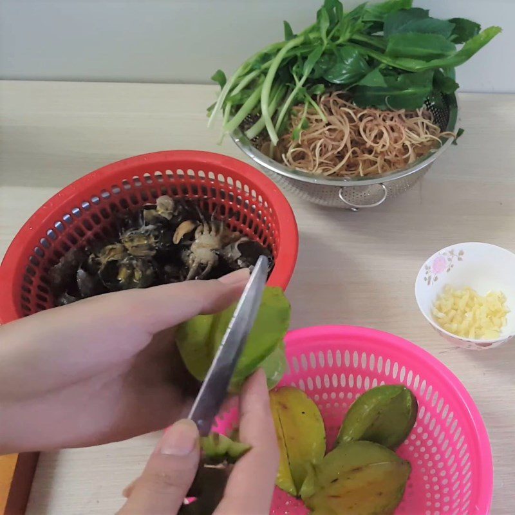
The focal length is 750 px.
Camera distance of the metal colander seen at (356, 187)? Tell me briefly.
The metal colander seen at (356, 187) is at a depth of 66.3 cm.

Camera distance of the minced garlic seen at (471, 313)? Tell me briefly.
The minced garlic seen at (471, 313) is at a depth of 63.3 cm.

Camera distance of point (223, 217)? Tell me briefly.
Point (223, 217) is at a depth of 70.0 cm.

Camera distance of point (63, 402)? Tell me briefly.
Point (63, 402) is at a depth of 55.6 cm.

